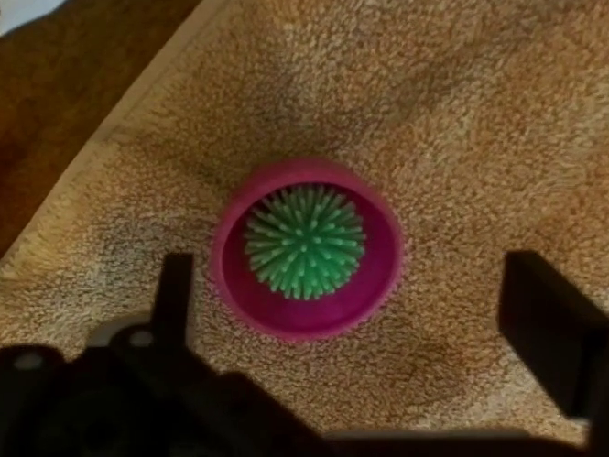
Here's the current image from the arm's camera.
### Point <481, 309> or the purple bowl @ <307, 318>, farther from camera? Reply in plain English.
Point <481, 309>, by depth.

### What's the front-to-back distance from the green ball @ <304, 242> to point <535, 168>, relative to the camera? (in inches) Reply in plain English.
by 1.3 inches

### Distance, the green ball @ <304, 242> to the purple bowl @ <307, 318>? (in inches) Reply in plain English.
I'd say 1.1 inches.

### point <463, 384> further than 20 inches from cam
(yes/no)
No

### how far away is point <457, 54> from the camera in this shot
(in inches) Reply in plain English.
It's 8.6 inches away.

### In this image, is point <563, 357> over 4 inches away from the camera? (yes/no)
Yes

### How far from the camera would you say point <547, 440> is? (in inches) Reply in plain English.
Point <547, 440> sits about 4.0 inches away.

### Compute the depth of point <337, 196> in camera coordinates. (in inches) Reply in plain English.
That's 8.1 inches.

